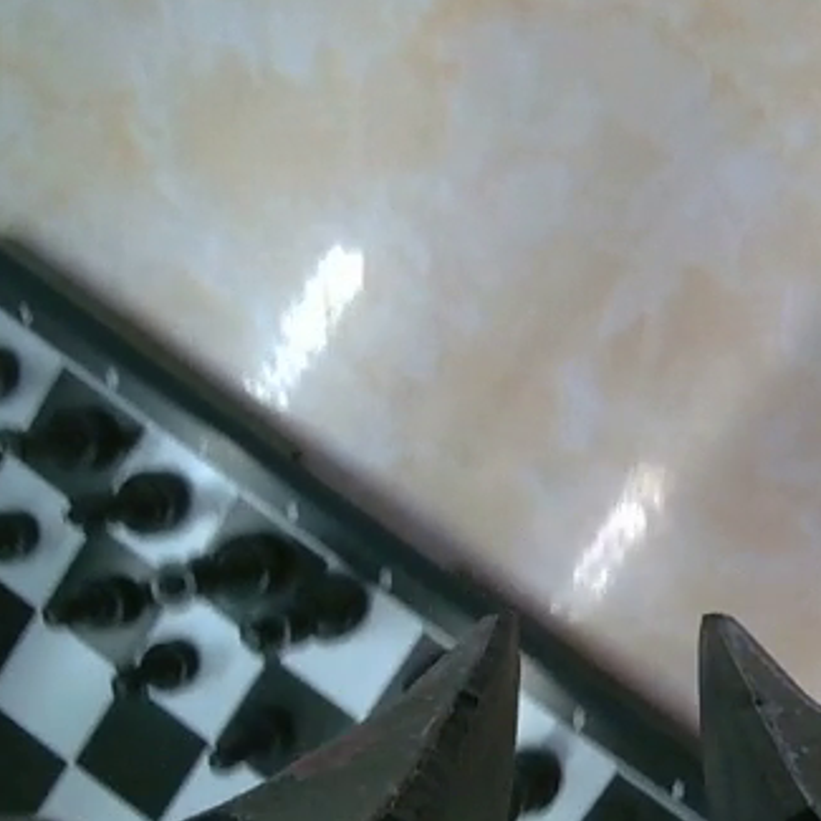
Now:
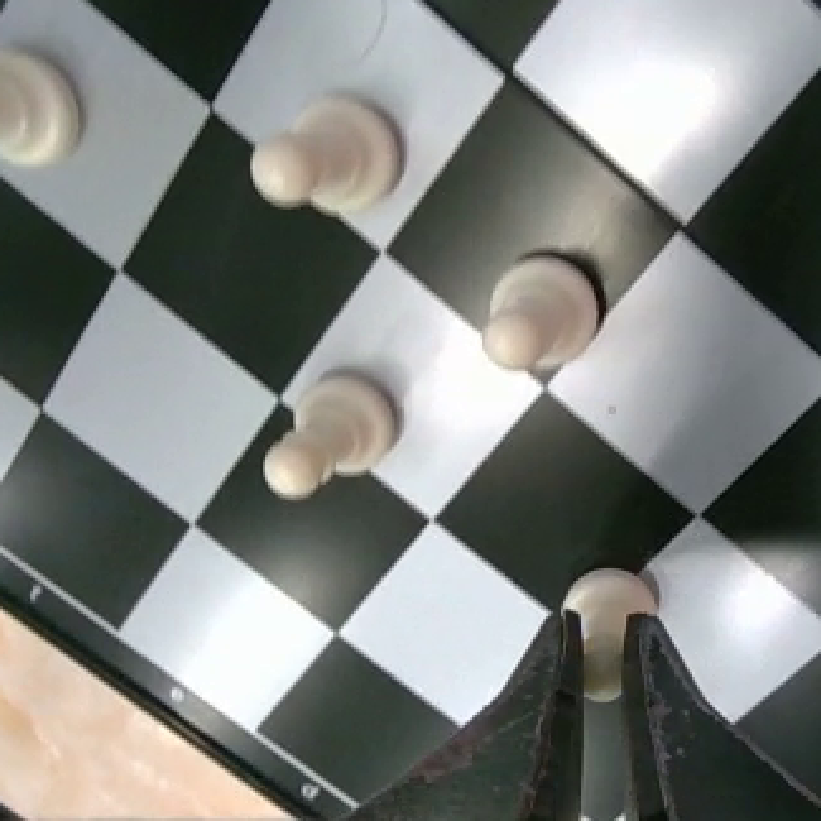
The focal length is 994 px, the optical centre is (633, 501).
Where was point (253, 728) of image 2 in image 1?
out of view
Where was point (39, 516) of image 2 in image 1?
out of view
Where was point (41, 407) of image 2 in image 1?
out of view
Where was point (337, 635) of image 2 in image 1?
out of view
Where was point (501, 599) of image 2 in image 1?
out of view
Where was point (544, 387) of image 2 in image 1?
out of view
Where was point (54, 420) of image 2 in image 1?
out of view
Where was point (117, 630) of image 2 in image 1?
out of view
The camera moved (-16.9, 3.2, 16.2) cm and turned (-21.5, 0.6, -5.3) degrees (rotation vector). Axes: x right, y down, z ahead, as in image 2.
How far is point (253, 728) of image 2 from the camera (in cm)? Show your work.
In image 1: out of view, so can't triangulate
Depth by eye ≈ 19.3 cm
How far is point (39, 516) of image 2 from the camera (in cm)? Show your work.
In image 1: out of view, so can't triangulate
Depth by eye ≈ 17.9 cm
